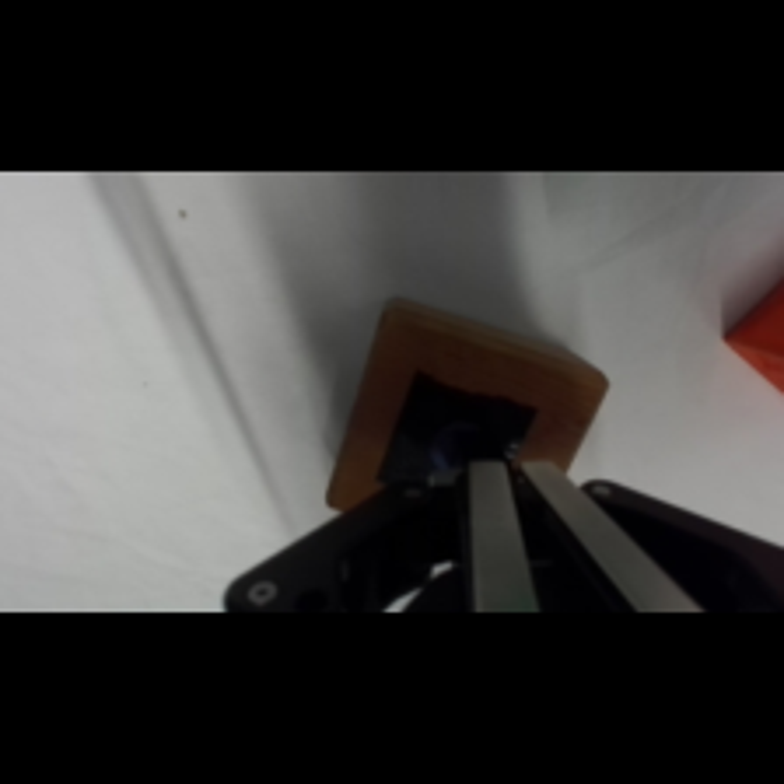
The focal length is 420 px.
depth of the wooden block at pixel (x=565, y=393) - 16 cm
